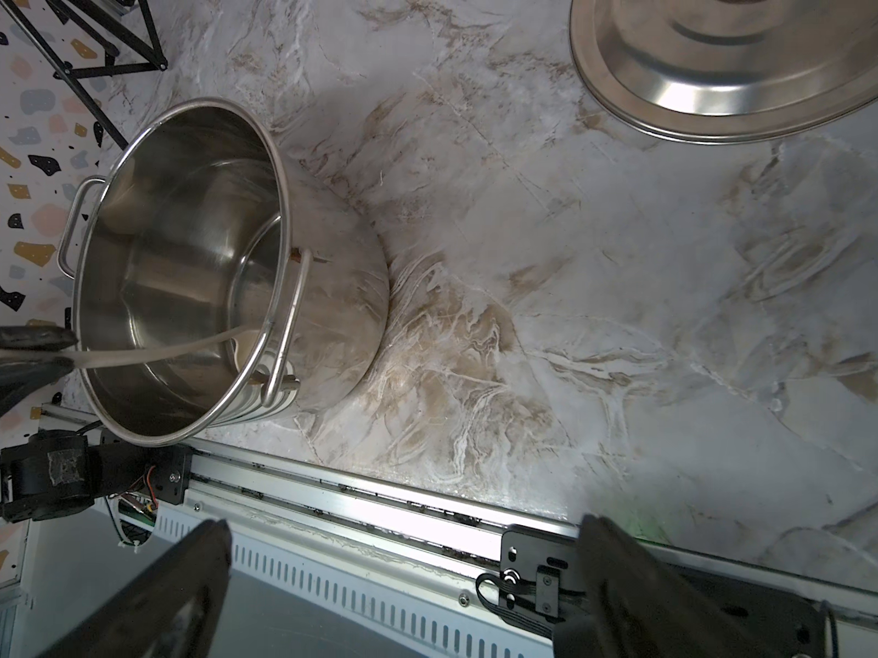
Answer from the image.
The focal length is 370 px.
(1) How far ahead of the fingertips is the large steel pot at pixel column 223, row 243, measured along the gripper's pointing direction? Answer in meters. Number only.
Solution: 0.382
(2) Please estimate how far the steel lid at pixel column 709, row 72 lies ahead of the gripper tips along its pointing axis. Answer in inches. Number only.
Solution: 10.9
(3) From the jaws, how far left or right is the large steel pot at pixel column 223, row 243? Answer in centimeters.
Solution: 22.9 to the left
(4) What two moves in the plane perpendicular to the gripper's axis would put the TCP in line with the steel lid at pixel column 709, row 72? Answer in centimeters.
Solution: 23.2 to the right, 12.6 up
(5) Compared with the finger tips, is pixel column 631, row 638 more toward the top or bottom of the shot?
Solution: bottom
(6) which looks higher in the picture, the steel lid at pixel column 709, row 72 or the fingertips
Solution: the steel lid at pixel column 709, row 72
